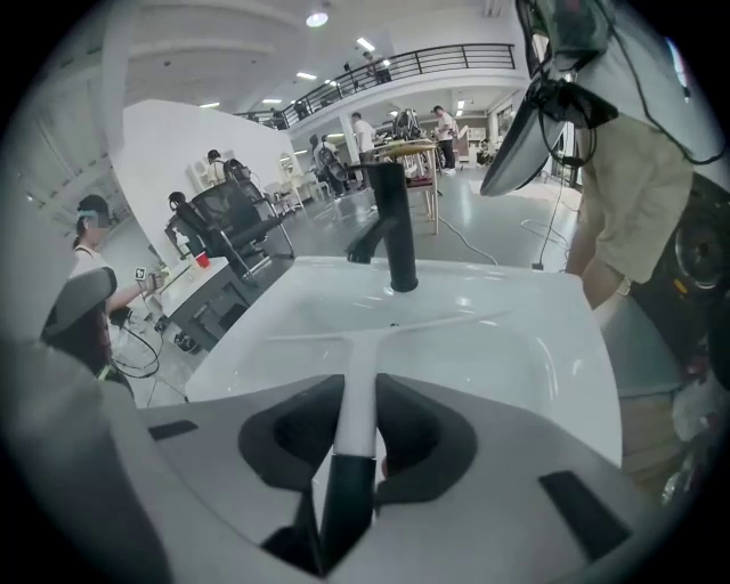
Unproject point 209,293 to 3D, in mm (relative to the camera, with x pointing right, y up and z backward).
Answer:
(-787, -13, -715)

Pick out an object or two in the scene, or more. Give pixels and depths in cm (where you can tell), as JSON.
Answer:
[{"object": "black tap", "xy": [399, 246], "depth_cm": 22.9}, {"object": "white plastic squeegee", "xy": [363, 349]}, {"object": "white sink", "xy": [536, 332]}]

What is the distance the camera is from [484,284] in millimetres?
239

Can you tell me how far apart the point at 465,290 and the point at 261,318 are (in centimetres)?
37.8

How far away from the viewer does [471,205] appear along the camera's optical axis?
173.6 centimetres

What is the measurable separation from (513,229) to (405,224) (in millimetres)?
1672

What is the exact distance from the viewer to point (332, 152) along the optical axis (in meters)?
3.13

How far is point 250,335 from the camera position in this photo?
292 mm

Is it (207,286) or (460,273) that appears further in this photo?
(207,286)

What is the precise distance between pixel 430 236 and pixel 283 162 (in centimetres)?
466.0

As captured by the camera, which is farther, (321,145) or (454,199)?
(321,145)

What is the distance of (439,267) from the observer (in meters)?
0.29

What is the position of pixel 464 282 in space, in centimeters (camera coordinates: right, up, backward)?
(16.3, 1.4, -25.5)

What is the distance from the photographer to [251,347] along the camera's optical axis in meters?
0.27

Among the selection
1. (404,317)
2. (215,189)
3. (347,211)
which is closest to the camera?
(404,317)

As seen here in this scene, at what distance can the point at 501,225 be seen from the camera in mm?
1287

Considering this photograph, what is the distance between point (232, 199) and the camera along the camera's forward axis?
140.2 centimetres

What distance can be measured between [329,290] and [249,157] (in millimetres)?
4717
